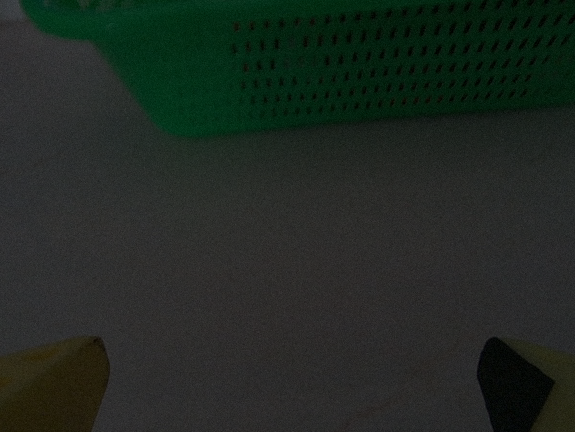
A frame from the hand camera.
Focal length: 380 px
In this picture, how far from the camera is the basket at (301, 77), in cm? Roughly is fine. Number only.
20
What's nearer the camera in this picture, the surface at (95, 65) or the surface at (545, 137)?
surface at (545, 137)
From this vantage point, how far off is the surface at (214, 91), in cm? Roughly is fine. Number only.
21
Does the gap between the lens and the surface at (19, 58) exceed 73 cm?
No
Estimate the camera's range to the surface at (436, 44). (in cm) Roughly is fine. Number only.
19
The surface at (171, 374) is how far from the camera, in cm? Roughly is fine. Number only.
16
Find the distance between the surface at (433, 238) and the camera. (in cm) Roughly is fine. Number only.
19
